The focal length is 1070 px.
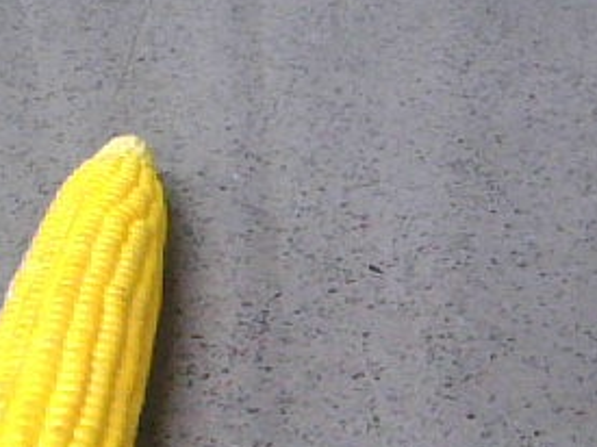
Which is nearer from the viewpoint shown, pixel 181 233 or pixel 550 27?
pixel 181 233

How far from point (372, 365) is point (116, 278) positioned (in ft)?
0.298

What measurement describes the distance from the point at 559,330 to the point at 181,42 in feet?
0.830

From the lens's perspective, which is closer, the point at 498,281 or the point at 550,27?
the point at 498,281

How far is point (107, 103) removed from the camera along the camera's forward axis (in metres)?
0.492

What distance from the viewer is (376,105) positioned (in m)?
0.483

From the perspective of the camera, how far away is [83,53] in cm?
52.7

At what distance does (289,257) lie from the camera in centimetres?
40.7

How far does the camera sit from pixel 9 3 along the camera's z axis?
0.569 metres

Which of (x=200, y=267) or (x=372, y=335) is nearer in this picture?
(x=372, y=335)

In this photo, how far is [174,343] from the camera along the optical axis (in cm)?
37.6

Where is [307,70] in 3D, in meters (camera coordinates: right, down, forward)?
(0.004, -0.073, 0.508)

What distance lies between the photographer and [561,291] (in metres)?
0.387

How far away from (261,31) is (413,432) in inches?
10.21

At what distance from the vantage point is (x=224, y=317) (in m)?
0.385

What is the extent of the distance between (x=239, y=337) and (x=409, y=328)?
0.059 meters

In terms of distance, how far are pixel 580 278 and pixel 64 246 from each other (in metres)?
0.184

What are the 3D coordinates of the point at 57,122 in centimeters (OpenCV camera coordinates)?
(-10.9, -4.6, 48.1)

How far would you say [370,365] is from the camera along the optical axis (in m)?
0.364

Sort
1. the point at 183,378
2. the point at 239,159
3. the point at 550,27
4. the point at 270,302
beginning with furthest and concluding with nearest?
the point at 550,27 → the point at 239,159 → the point at 270,302 → the point at 183,378

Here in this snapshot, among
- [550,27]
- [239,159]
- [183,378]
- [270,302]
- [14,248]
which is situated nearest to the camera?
[183,378]

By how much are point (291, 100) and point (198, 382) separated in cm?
16.9

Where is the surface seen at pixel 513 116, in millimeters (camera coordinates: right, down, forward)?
(95, -48, 471)
